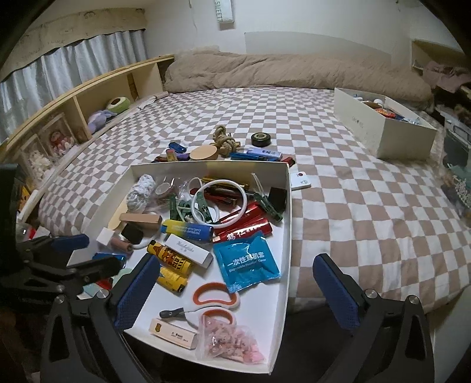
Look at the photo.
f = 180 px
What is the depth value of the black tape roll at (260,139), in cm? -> 41.9 cm
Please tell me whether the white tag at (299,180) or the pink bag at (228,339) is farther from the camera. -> The white tag
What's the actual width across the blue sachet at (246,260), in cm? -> 6.6 cm
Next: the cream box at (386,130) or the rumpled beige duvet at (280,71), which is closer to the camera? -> The cream box
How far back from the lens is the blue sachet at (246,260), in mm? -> 205 mm
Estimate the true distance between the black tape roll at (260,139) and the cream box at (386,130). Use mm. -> 323 mm
